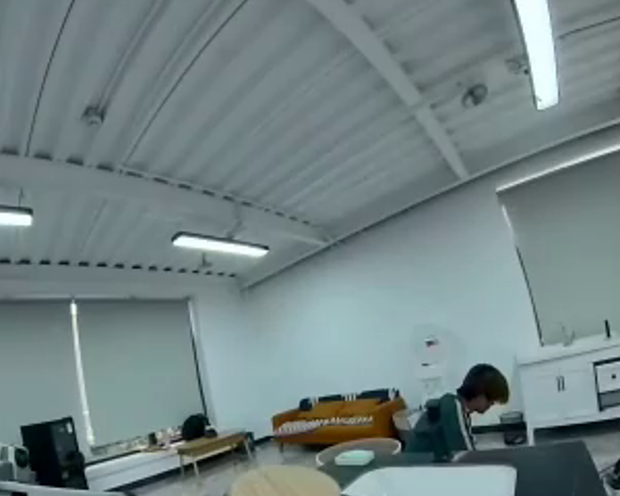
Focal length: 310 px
**Question:** What's the z-distance of the spot at pixel (98, 468) from the camera? No need to be exact.
**Answer:** 8ft

**Question:** What's the z-distance of the spot at pixel (251, 352) from the camera? No need to be exact.
**Answer:** 16ft

**Question:** What's the z-distance of the spot at pixel (83, 486) from the camera? No need to be exact.
**Answer:** 7ft

**Question:** What's the z-distance of the spot at pixel (356, 207) from the camera? No need to be exact.
**Answer:** 13ft

**Question:** What's the z-distance of the spot at pixel (457, 253) from the camera? No need to be exact.
**Answer:** 11ft

**Question:** What's the z-distance of the spot at pixel (197, 350) from the camera? No need to be exact.
**Answer:** 14ft

**Question:** Give me the range from the camera to the spot at pixel (48, 381). No need to be exact.
**Answer:** 9ft

